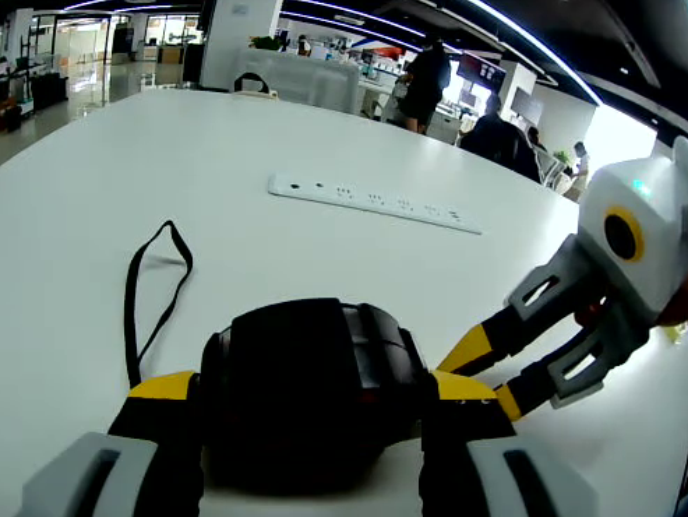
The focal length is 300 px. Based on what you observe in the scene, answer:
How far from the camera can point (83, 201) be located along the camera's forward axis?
0.671 ft

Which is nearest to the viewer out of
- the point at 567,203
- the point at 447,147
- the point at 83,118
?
the point at 83,118

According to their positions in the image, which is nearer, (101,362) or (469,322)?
(101,362)

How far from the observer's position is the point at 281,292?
0.206m

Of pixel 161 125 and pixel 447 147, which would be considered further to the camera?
pixel 447 147

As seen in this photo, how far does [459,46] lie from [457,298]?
23.895 feet

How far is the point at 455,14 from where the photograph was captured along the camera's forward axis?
350.4 cm

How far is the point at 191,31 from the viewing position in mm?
3784

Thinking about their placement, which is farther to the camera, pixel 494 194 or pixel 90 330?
pixel 494 194

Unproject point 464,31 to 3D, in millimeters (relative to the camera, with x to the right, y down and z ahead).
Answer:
(2705, -4756, 4506)

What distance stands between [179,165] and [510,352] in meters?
0.381

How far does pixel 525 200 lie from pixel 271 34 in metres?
5.036

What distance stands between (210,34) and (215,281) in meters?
5.405

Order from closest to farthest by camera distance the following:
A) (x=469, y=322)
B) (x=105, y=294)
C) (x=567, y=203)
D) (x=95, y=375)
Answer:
1. (x=95, y=375)
2. (x=105, y=294)
3. (x=469, y=322)
4. (x=567, y=203)

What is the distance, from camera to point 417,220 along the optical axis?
36.0 cm

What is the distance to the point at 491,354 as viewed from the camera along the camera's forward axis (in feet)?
0.492

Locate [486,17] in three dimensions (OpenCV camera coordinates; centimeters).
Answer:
(261.2, -409.0, 336.1)

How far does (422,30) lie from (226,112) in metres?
6.598

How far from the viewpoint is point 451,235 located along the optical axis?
1.160 feet

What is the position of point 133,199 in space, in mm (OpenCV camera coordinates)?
(-209, -56, 233)

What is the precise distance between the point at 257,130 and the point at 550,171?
3867mm

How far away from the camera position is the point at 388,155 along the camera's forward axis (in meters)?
0.556

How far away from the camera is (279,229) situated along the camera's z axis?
263 mm
